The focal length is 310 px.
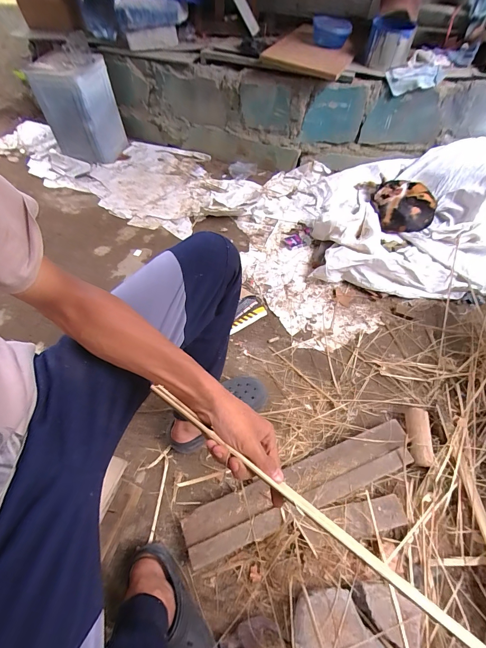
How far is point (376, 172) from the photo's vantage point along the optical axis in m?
1.34

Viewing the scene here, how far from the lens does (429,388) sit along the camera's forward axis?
0.86 m

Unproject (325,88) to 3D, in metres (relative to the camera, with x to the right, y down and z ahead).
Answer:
(0.313, -0.892, 1.181)

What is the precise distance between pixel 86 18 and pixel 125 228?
35.13 inches

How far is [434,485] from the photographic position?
729mm

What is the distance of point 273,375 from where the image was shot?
92.8 centimetres

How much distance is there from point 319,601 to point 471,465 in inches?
18.15

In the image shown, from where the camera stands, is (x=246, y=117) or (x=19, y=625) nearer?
(x=19, y=625)

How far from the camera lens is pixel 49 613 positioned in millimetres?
320

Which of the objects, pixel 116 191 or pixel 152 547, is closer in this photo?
pixel 152 547

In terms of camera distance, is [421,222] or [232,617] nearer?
[232,617]

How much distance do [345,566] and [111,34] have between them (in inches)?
76.88

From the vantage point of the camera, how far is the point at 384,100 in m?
1.20

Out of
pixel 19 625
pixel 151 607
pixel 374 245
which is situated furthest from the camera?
pixel 374 245

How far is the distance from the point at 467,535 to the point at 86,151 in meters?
1.86

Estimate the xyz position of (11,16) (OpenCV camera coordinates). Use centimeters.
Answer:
(-132.5, -175.7, 178.5)

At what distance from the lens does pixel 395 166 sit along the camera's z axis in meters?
1.33

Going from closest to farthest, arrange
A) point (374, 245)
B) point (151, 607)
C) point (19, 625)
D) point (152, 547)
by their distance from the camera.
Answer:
point (19, 625) → point (151, 607) → point (152, 547) → point (374, 245)

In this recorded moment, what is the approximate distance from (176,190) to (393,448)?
125.8cm

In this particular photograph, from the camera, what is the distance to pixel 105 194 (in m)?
1.36

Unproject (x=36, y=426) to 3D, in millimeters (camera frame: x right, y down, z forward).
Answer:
(-266, 132, 402)

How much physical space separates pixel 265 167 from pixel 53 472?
142.4 centimetres

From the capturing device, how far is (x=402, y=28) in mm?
1123
